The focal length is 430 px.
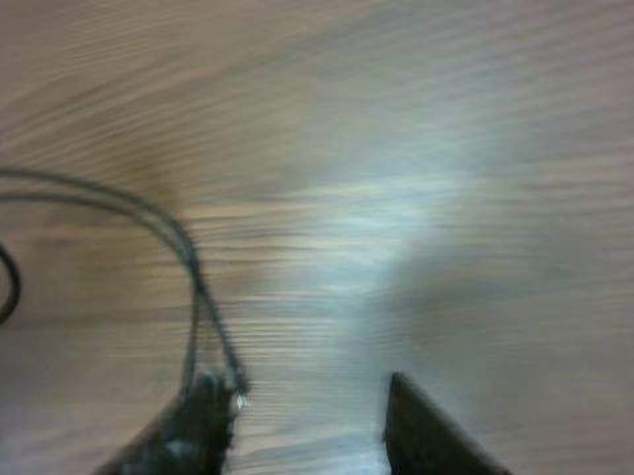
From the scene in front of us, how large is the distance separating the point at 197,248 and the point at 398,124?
16.8 cm

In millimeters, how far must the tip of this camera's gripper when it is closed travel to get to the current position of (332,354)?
206

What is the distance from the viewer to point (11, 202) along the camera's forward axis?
13.87 inches

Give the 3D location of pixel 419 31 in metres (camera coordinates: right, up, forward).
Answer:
(0.069, 0.139, 0.286)

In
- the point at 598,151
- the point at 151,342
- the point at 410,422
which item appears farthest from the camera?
the point at 151,342

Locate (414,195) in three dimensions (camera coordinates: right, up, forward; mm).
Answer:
(64, 28, 285)

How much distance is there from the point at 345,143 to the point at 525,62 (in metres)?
0.125

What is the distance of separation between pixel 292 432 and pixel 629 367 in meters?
0.218

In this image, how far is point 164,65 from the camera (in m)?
0.325

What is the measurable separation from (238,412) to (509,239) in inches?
8.71

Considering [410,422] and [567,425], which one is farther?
[567,425]

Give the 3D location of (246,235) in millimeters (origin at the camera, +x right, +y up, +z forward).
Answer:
(-51, 1, 309)

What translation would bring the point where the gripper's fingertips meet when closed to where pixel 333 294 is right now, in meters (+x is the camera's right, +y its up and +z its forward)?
(0.012, -0.005, 0.200)

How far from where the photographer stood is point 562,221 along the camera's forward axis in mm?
267

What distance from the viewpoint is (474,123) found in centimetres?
27.8

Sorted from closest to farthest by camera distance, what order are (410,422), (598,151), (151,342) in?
(410,422), (598,151), (151,342)

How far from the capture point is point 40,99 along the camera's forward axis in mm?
348

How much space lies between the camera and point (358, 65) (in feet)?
0.965

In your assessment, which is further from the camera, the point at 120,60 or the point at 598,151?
the point at 120,60

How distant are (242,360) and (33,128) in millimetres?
258

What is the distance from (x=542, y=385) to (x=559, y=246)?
0.289ft

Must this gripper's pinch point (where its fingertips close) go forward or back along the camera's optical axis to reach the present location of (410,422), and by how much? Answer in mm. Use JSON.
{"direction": "back", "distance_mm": 23}

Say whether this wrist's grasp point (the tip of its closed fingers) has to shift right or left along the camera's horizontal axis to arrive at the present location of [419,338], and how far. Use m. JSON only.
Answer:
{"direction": "right", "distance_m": 0.068}

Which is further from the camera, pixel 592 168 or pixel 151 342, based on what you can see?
pixel 151 342

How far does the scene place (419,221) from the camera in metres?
0.284

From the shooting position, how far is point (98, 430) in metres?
0.332

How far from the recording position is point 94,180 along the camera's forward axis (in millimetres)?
336
